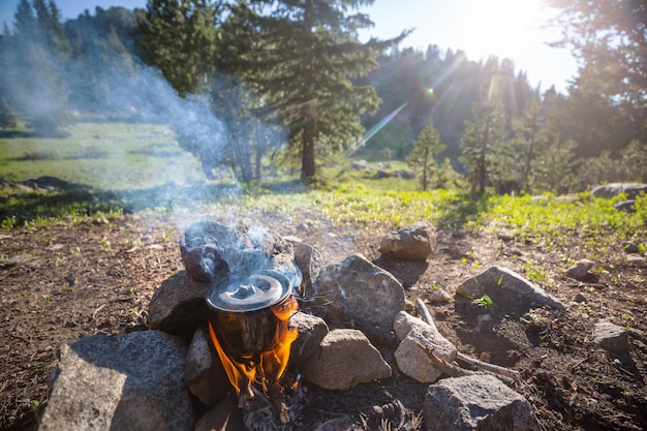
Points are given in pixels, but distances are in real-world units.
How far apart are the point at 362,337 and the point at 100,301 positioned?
3.88 meters

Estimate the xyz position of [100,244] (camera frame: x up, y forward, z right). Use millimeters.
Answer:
(-614, 6637, -4727)

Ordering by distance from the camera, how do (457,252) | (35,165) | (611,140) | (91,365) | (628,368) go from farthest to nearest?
(611,140) > (35,165) > (457,252) > (628,368) > (91,365)

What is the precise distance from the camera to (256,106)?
1744cm

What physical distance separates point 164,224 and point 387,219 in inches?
249

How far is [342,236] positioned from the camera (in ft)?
26.5

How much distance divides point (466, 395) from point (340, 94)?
620 inches

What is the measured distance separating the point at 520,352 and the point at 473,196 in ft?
38.9

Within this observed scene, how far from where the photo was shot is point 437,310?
4.89 metres

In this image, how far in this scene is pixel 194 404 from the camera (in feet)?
9.78

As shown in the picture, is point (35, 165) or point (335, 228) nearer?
point (335, 228)

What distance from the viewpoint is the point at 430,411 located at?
292 cm

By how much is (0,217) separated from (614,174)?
3312 centimetres

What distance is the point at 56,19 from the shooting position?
6275 cm

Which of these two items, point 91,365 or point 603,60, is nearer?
point 91,365

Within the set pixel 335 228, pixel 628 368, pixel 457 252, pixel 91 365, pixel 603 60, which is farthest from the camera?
pixel 603 60

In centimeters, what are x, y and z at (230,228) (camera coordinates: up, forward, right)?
(-17, 407, -120)

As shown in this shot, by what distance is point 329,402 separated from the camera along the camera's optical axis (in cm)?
318

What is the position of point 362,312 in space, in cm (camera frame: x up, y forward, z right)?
(-136, 437, 54)

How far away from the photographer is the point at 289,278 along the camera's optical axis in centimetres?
373

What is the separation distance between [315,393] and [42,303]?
4.24m

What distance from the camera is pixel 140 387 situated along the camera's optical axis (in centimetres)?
276

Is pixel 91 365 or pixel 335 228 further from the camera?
pixel 335 228
